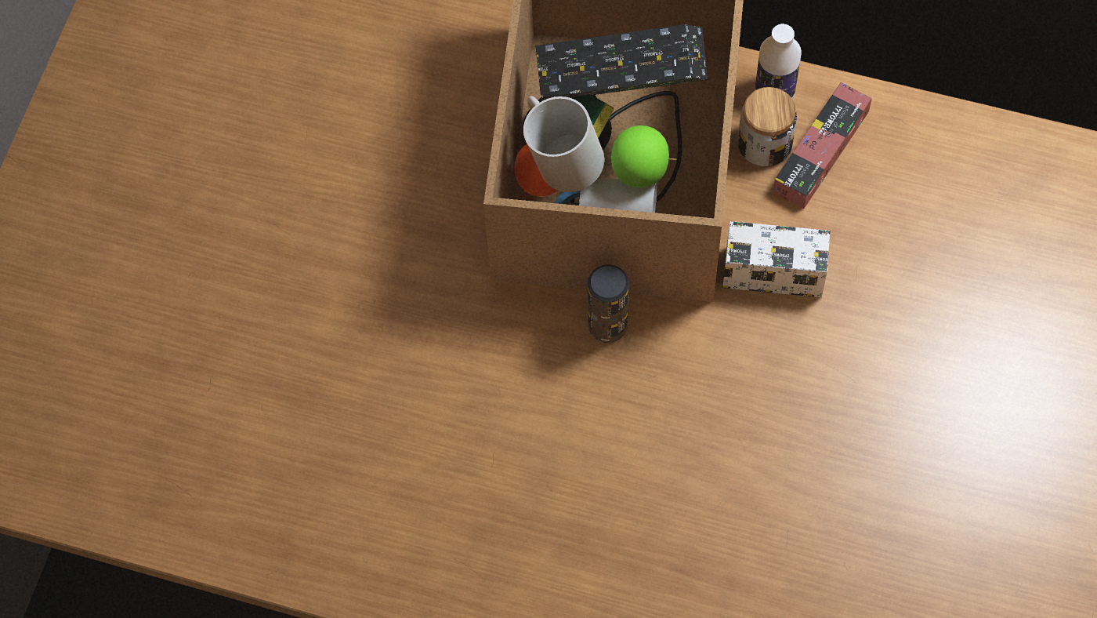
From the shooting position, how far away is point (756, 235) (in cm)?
288.8

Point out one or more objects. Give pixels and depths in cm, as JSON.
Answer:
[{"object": "can", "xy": [608, 303], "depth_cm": 279.8}, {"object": "bottle", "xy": [779, 61], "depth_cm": 295.5}]

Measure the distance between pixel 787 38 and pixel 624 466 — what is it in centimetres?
61.2

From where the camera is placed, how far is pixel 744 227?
2.894 metres

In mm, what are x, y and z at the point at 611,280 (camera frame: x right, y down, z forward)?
(81, -37, 2803)

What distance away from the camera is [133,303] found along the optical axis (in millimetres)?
2953

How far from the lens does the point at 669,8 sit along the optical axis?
3.014 metres

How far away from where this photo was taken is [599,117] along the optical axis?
2892 millimetres

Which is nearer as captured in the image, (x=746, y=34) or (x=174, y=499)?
(x=174, y=499)

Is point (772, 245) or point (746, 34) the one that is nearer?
point (772, 245)

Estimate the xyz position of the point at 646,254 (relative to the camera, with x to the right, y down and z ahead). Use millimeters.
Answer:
(127, -70, 2831)

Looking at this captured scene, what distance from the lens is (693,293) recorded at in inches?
114.95

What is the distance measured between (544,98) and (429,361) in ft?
1.276

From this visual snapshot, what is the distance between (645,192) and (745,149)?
0.199 m

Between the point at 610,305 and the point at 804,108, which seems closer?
the point at 610,305

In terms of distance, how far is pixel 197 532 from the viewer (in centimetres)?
281.2

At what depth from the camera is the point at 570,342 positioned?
291.5cm

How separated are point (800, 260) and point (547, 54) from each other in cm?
42.7
